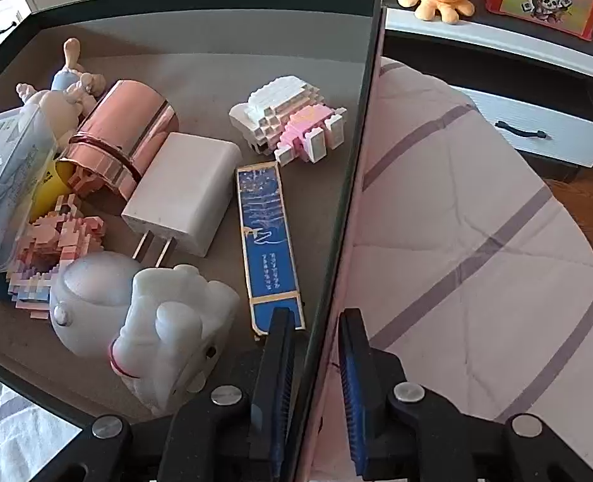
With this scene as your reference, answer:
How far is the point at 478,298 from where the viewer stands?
15.1 cm

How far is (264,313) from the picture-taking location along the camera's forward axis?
141 mm

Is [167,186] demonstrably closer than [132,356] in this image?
No

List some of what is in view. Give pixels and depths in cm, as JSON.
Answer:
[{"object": "white charger", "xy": [185, 190], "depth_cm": 16.1}, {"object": "doll", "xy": [63, 83], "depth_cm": 20.0}, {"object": "blue flat card", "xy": [268, 234], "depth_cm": 15.6}, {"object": "low dark-topped cabinet", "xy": [511, 38], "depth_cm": 73.4}, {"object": "pink storage box", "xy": [353, 146], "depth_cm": 12.8}, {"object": "bed", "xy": [479, 203], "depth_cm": 17.2}]

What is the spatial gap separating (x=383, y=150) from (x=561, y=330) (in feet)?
0.405

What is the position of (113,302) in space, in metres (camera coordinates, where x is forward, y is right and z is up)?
(0.120, -0.062, -0.021)

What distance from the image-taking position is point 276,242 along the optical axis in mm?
154

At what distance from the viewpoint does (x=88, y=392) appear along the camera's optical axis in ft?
0.471

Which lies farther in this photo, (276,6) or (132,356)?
(276,6)

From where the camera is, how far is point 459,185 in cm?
17.7

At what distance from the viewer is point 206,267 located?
0.165 meters

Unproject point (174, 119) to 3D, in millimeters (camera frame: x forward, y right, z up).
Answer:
(181, -61, 60)

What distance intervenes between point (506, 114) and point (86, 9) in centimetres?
96.0

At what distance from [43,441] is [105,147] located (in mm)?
140

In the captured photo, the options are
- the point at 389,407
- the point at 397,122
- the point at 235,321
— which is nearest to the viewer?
the point at 389,407

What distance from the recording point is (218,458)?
6.4 cm

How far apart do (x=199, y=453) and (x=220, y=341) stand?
0.236 ft

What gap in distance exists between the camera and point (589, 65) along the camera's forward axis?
693 mm
